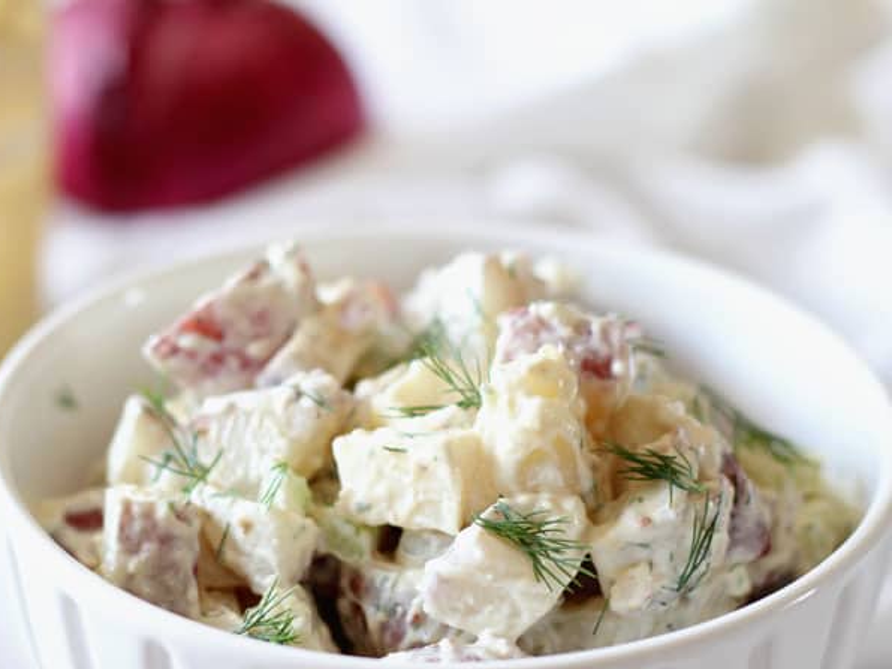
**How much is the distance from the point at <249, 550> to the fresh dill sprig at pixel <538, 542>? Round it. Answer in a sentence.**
They're about 5 centimeters apart.

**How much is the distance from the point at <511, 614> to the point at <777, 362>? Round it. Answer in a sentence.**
They're about 10 centimeters apart.

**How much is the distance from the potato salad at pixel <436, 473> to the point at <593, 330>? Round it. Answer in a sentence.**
They're about 4 centimeters apart.

